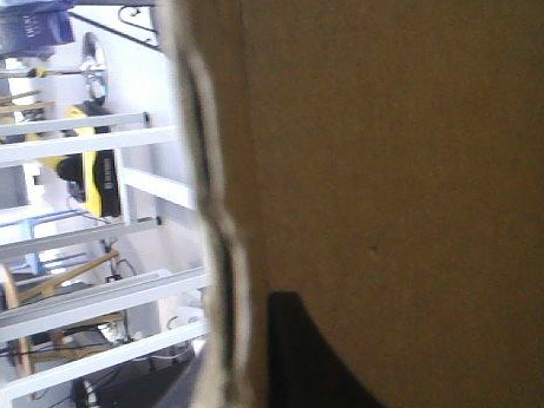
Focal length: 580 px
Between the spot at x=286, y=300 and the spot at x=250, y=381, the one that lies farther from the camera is the spot at x=286, y=300.
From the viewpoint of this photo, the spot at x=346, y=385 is 3 inches away.
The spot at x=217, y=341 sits 4 inches from the camera.
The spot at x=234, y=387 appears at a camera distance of 3 inches.
